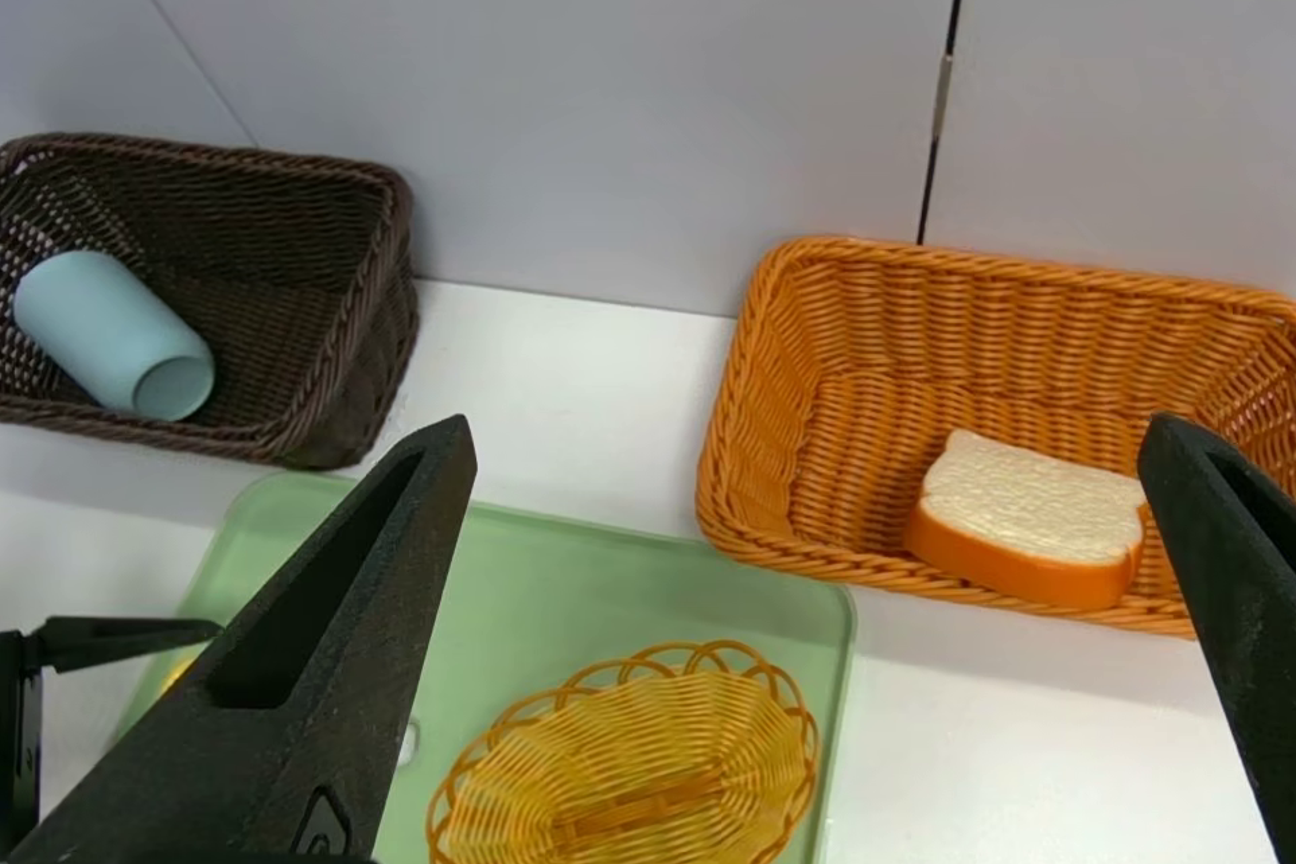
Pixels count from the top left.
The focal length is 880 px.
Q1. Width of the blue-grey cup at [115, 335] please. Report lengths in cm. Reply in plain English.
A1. In reality, the blue-grey cup at [115, 335] is 6.9 cm wide.

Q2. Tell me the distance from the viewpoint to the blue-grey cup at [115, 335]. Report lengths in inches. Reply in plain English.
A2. The estimated depth of the blue-grey cup at [115, 335] from the camera is 20.2 in.

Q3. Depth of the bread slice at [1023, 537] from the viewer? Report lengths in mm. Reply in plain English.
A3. From the lens, the bread slice at [1023, 537] is about 380 mm away.

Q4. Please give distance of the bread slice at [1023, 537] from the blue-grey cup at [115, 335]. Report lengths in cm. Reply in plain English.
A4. A string stretched from the bread slice at [1023, 537] to the blue-grey cup at [115, 335] would measure 52.0 cm.

